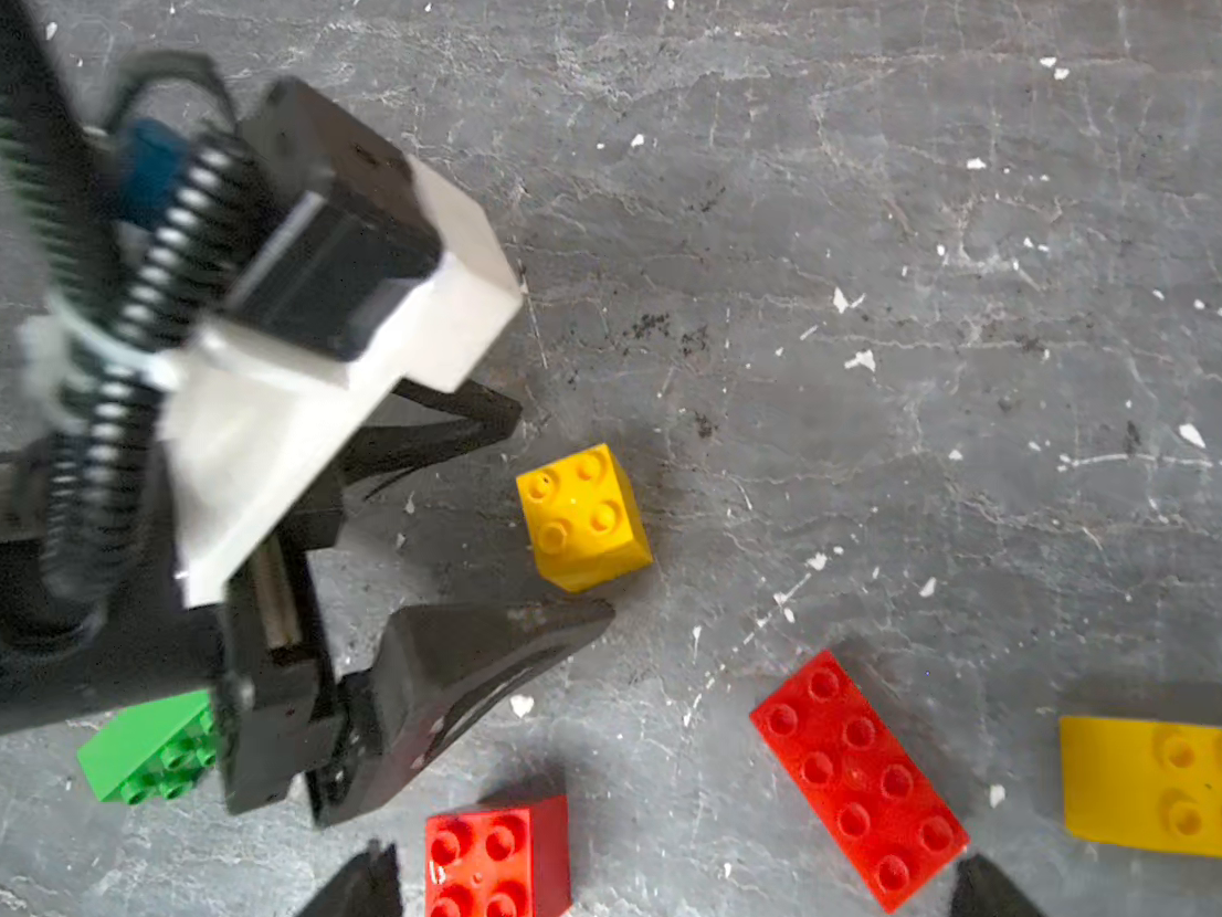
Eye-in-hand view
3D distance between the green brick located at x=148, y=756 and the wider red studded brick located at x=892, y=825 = 23.3 centimeters.
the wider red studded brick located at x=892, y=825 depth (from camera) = 21.6 centimeters.
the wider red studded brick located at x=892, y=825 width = 3.1 centimeters.
